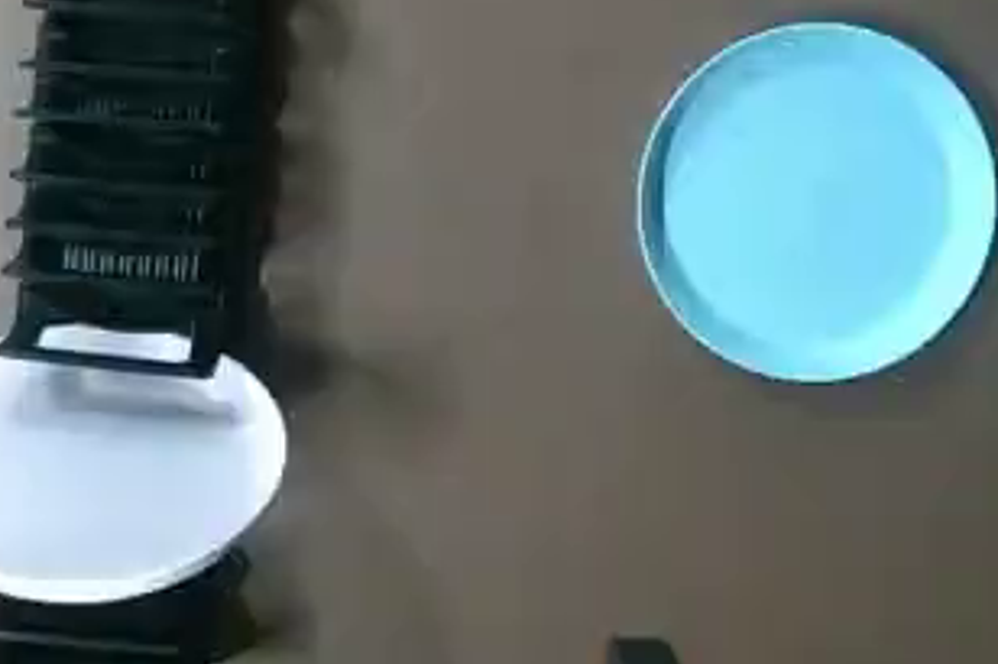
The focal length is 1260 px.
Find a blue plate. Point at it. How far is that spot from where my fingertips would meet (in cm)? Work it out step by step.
Where the fingertips would meet: pixel (243, 648), depth ≈ 15.6 cm
Blue plate: pixel (814, 170), depth ≈ 65.5 cm
Forward = object depth − fingertip depth = 65.5 − 15.6 = 49.9 cm
Right of the fingertips ≈ 27.2 cm
Down from the fingertips ≈ -7.5 cm
Total distance = √(forward² + right² + down²) = √(49.9² + 27.2² + (-7.5)²) = 57.3 cm
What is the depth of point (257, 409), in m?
0.618
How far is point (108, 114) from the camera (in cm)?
62.9
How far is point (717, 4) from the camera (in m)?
0.654
